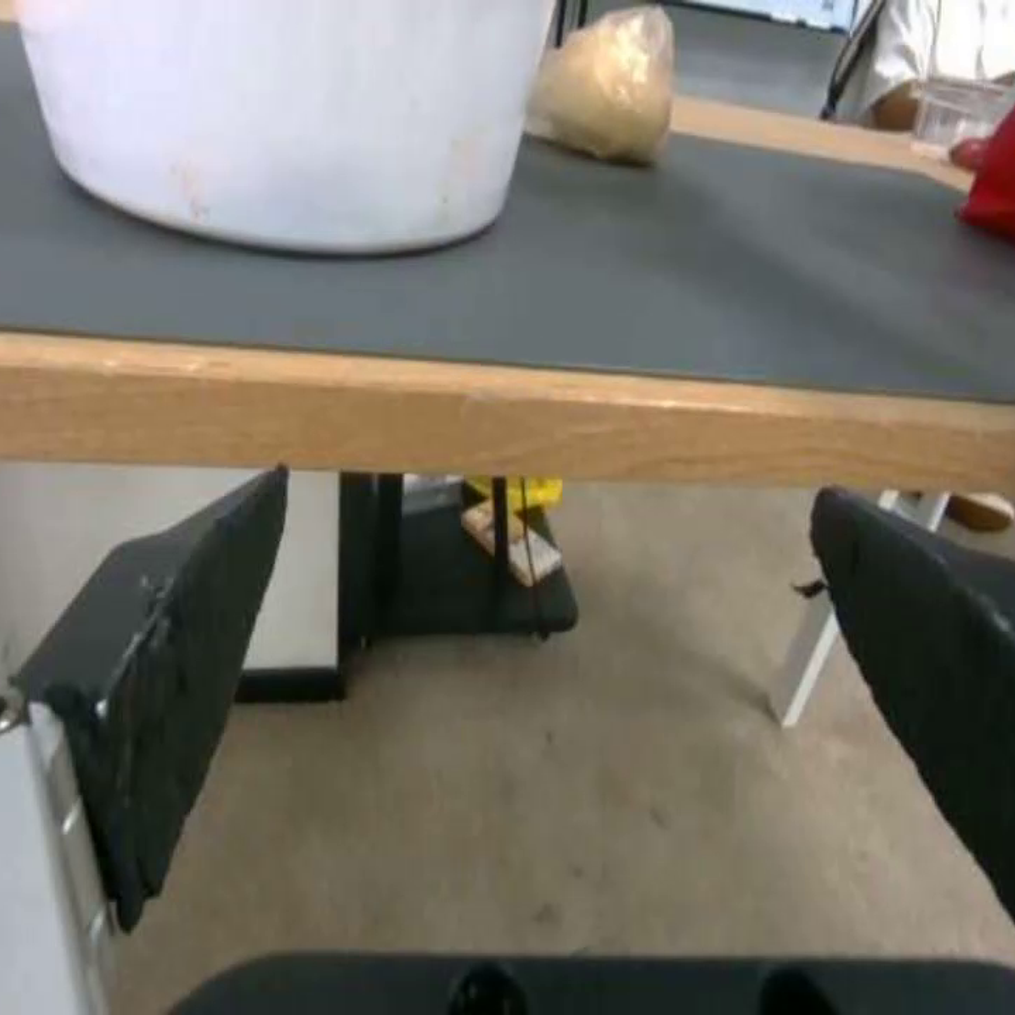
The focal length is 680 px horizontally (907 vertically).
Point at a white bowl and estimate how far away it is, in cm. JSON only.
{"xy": [284, 112], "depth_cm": 22.3}
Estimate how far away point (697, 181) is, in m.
0.458
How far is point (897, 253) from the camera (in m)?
0.410
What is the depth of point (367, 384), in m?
0.211
